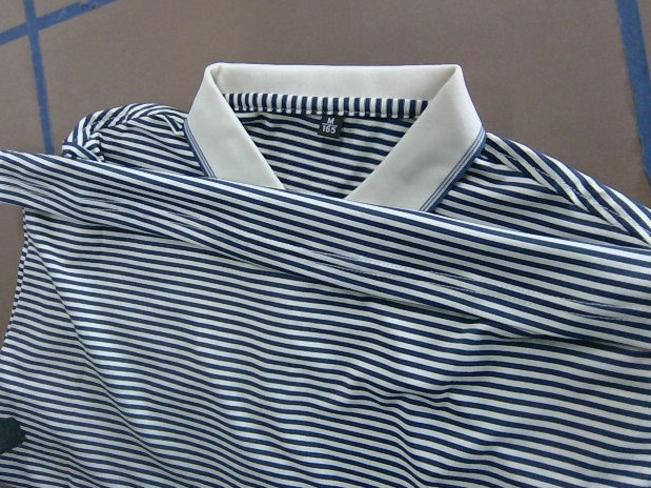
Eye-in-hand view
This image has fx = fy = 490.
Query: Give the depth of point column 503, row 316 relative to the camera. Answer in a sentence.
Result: The camera is separated from point column 503, row 316 by 26.8 cm.
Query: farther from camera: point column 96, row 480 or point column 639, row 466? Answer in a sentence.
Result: Checking point column 96, row 480 against point column 639, row 466, the farther from the camera turns out to be point column 96, row 480.
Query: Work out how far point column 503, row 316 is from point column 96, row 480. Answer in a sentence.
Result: The 3D distance between point column 503, row 316 and point column 96, row 480 comes to 31.5 cm.
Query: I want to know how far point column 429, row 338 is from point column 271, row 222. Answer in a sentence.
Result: The 3D distance between point column 429, row 338 and point column 271, row 222 comes to 11.8 cm.
